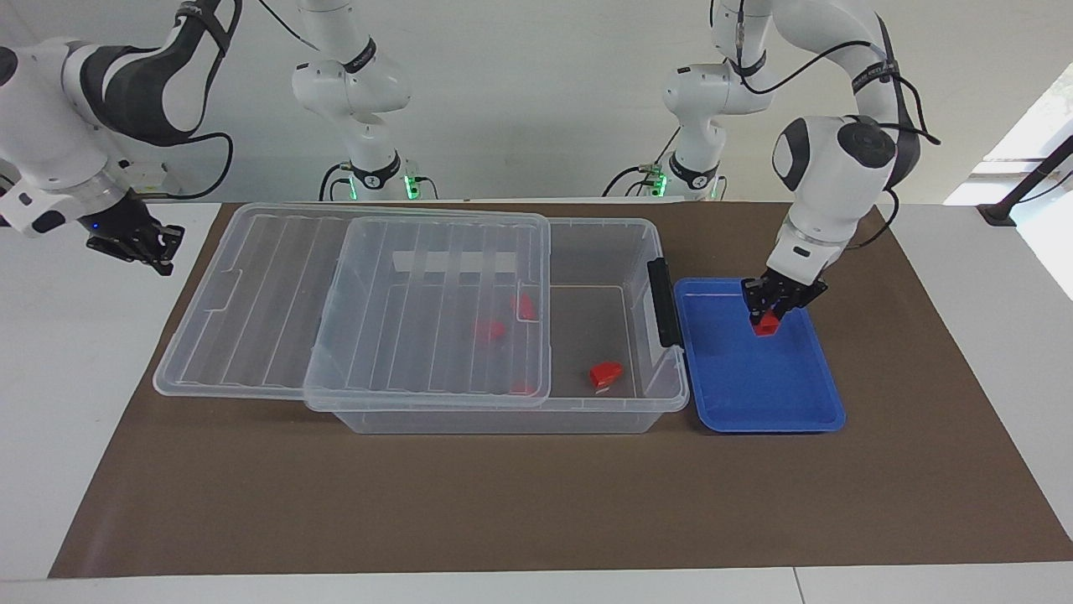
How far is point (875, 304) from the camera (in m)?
1.09
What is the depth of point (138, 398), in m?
0.93
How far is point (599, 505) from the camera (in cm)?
84.2
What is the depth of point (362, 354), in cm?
79.4
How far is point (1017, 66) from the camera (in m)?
1.69
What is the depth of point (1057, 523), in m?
0.85
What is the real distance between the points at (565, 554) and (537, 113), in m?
1.42
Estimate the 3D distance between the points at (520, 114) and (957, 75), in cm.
145.4
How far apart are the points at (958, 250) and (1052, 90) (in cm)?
113.9
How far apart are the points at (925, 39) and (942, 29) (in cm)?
4.6
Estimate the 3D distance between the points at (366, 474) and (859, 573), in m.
0.80
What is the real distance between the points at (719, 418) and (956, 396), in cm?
46.7
